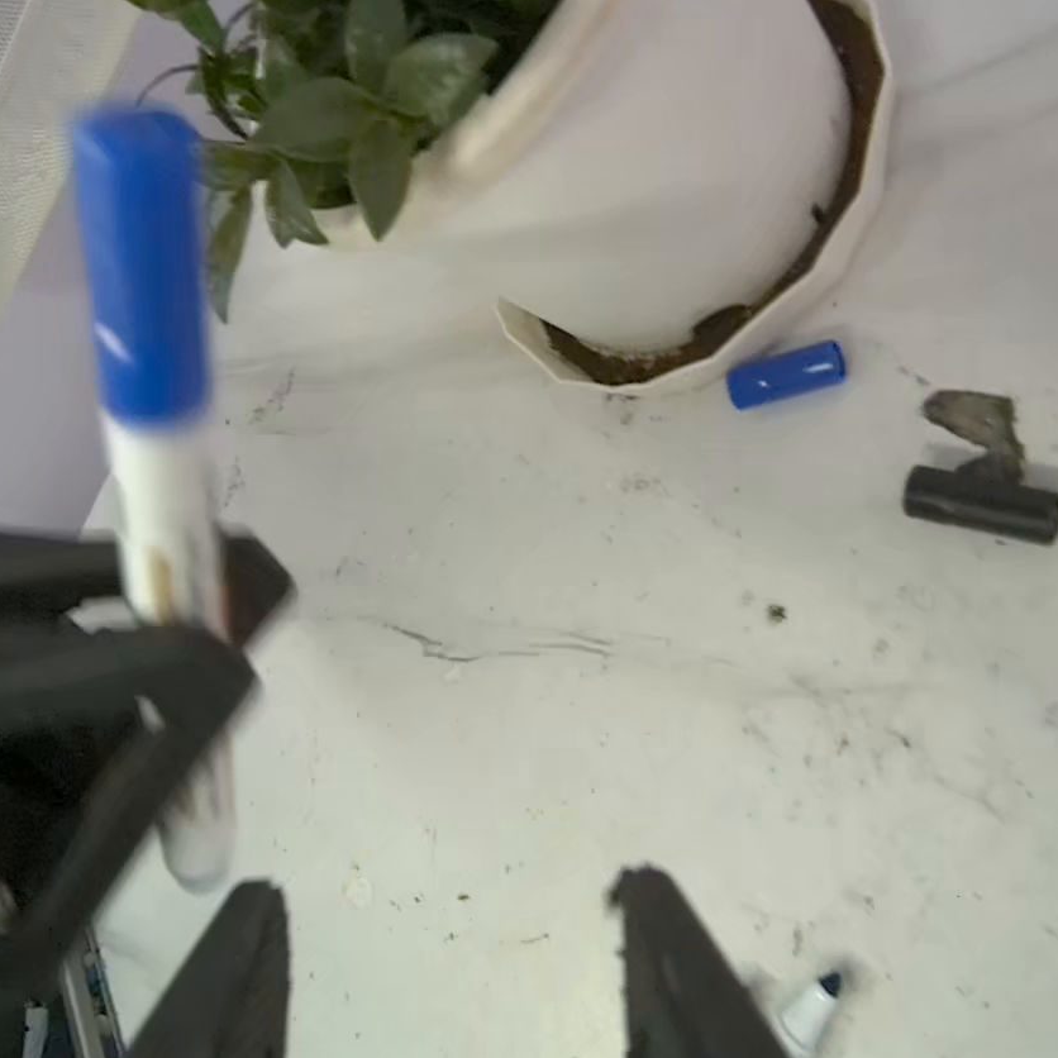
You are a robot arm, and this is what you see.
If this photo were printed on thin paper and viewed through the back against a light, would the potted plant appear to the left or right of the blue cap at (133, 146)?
left
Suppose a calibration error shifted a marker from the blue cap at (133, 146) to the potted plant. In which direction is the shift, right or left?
right
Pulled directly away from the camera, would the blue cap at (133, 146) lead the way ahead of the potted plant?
no
